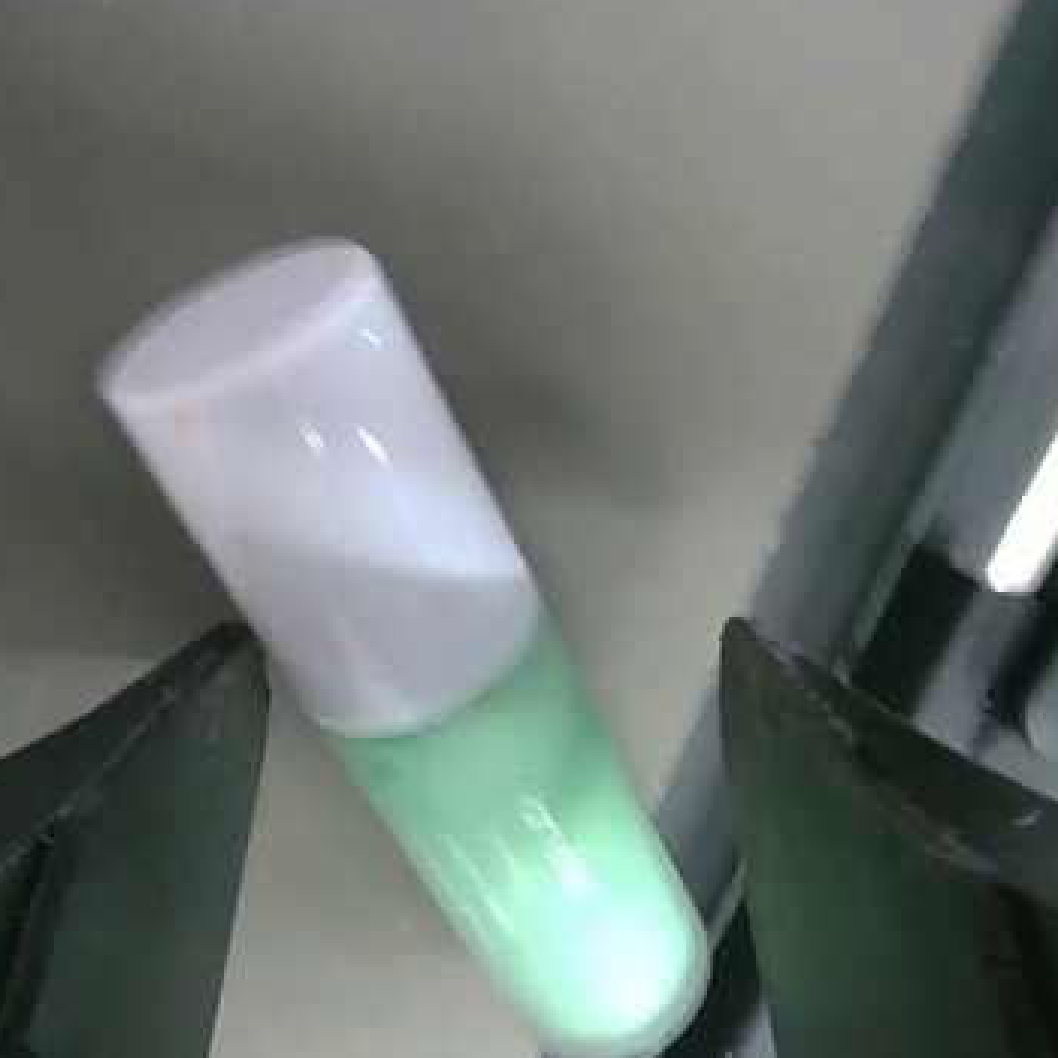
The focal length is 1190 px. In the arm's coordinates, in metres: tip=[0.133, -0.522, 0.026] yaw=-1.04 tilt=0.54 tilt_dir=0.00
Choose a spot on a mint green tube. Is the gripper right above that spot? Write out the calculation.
Mint green tube: pixel (509, 799)
Going straight down, the gripper lands at: (488, 649)
Gap right in the image ≈ -0.002 m
Gap up in the image ≈ -0.011 m
Image right, in the arm's axes = (cos(yaw), sin(yaw)) = (cos(-1.04), sin(-1.04)) = (0.506, -0.862)
Image up, in the arm's axes = (-sin(yaw), cos(yaw)) = (0.862, 0.506)
Move = gap right × image right + gap up × image up = -0.002 × (0.506, -0.862) + (-0.011) × (0.862, 0.506) = (-0.010, -0.004) m
New position = tip + move = (0.133, -0.522) + (-0.010, -0.004) = (0.123, -0.526) m
Distance to move = √((-0.010)² + (-0.004)²) = 0.011 m
Lined up (within 0.02 m)? 0.011 < 0.02, so yes
